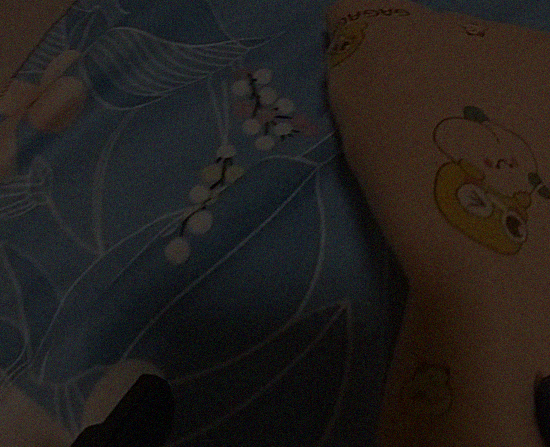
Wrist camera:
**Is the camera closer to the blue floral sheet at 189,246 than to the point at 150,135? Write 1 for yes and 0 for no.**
1

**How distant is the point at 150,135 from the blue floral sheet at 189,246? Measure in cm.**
Measured in 3D, the distance from the blue floral sheet at 189,246 to the point at 150,135 is 6.1 cm.

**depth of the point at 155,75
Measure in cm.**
The range from the camera to the point at 155,75 is 18.9 cm.

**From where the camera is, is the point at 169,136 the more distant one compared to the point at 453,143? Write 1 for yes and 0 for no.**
1

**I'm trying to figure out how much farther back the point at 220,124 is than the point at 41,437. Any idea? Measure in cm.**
The depth of the point at 220,124 exceeds that of the point at 41,437 by 5.3 cm.

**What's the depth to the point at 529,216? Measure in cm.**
Relative to the camera, the point at 529,216 sits at a depth of 10.7 cm.

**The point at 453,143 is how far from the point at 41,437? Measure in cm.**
The point at 41,437 and the point at 453,143 are 15.9 cm apart.

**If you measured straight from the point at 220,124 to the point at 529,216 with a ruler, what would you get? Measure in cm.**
From the point at 220,124 to the point at 529,216 it is 11.9 cm.

